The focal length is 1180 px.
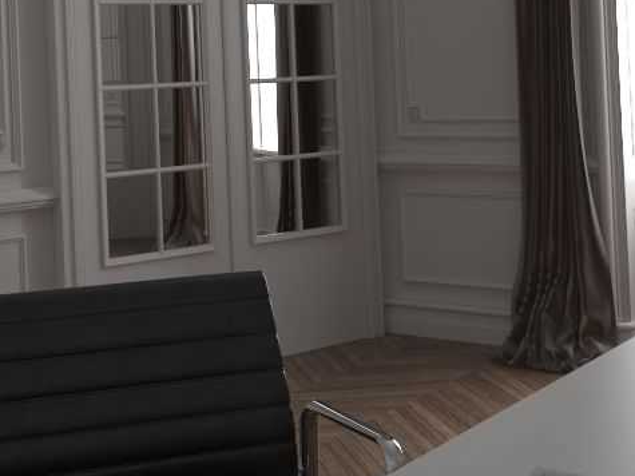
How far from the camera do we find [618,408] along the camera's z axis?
1.65 metres

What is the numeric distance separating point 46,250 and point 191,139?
2.41 ft

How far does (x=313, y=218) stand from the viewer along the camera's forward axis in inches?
204

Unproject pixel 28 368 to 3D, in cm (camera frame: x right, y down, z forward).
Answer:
(-40, 18, 165)

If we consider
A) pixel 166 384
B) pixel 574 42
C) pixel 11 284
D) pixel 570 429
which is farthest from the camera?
pixel 574 42

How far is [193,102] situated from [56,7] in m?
0.72

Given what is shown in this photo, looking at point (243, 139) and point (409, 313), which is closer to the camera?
point (243, 139)

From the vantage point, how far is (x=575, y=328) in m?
4.80

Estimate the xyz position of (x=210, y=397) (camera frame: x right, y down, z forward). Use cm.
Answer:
(-15, 22, 172)

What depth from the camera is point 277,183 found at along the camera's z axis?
5.04m

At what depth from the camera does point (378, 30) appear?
5348 mm

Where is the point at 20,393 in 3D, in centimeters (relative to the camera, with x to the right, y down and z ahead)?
(-40, 21, 164)

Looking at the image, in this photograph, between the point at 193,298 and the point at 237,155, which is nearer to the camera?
the point at 193,298

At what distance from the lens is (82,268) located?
448 cm

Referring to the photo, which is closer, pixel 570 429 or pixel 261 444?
pixel 570 429

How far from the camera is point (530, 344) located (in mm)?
4848

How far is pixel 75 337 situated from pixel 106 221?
9.51 feet

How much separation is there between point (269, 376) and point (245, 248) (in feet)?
10.6

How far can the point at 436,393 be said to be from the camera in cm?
451

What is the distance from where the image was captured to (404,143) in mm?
5360

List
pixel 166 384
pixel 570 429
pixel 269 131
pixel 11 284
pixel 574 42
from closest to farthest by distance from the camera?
pixel 570 429, pixel 166 384, pixel 11 284, pixel 574 42, pixel 269 131

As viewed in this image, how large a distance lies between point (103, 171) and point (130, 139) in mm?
172

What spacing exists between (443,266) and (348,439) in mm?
1478
